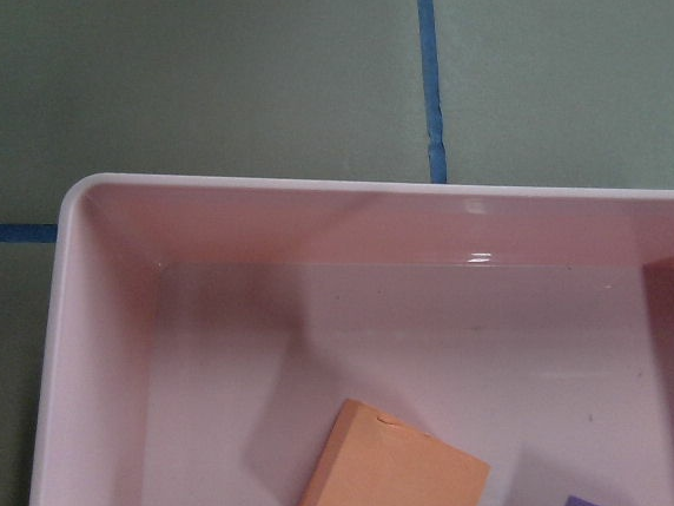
Quick one: depth of the surface at (44, 278)?
(A) 291 millimetres (B) 591 millimetres
A
The surface at (573, 105) — depth?
(A) 343 millimetres (B) 720 millimetres
A
distance from the surface at (44, 278) to the surface at (72, 146)?
(A) 37 millimetres (B) 75 millimetres (C) 9 millimetres (D) 18 millimetres
B
